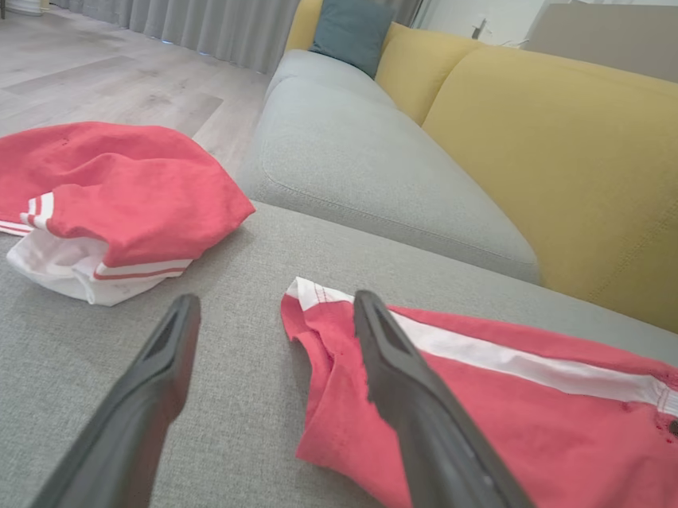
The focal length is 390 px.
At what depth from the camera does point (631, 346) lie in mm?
463

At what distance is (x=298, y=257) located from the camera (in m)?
0.357

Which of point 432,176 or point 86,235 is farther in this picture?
point 432,176

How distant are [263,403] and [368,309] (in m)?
0.144

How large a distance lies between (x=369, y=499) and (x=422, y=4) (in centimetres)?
384.1

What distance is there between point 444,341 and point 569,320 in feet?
0.764

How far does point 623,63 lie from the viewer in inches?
48.62

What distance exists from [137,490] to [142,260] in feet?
0.560

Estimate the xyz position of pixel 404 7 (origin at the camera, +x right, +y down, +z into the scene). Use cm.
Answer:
(53.0, -203.6, 337.5)

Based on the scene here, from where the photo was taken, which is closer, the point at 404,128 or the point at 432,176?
the point at 432,176

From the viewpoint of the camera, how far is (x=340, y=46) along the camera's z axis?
253.0cm

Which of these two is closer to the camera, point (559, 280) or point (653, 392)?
point (653, 392)

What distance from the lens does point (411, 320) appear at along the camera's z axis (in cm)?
30.1

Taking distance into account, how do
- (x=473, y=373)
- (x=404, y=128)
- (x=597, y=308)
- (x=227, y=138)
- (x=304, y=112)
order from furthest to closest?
1. (x=227, y=138)
2. (x=404, y=128)
3. (x=304, y=112)
4. (x=597, y=308)
5. (x=473, y=373)

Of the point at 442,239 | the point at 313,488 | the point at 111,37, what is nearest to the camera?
the point at 313,488

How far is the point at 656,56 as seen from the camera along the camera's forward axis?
112.9 cm

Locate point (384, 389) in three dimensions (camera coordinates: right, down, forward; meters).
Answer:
(0.010, 0.029, 0.085)

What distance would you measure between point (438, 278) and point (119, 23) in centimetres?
389.3

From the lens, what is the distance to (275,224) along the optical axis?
0.402 meters

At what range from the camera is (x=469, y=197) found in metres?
0.826

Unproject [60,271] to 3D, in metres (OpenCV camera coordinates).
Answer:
(-0.164, 0.010, 0.206)

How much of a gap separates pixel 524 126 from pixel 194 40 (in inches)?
126.82

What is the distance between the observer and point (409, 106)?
5.959 feet
